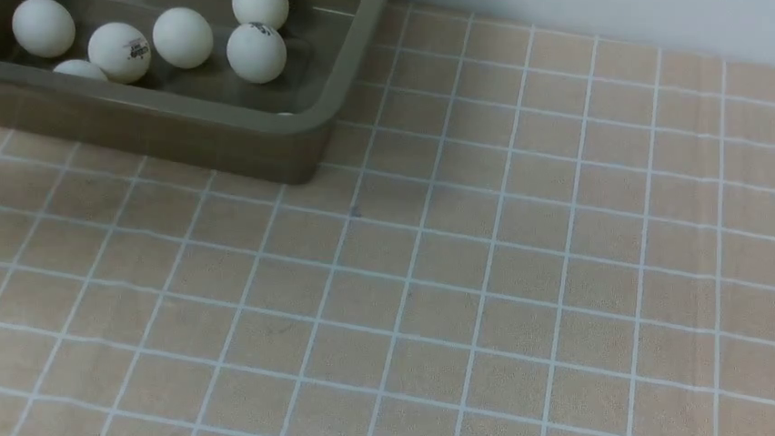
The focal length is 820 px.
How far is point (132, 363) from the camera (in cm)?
48.1
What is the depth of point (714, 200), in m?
0.555
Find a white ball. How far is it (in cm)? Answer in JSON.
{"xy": [42, 21], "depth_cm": 56.6}
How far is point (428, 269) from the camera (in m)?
0.520
